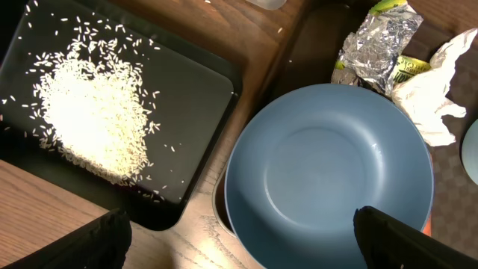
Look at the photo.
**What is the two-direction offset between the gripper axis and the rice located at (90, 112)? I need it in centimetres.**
left: 17.1 and down: 2.5

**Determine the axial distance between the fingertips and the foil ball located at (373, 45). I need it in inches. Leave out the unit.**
7.1

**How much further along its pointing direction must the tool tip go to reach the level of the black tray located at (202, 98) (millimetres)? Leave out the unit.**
194

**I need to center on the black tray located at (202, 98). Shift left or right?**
left

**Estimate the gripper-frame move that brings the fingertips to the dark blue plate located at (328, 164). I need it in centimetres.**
right: 10.1, down: 8.0 and forward: 16.4

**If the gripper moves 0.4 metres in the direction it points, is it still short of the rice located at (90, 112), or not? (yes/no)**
no

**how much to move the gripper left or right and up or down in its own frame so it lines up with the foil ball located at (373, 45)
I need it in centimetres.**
right: 13.0 and up: 4.8

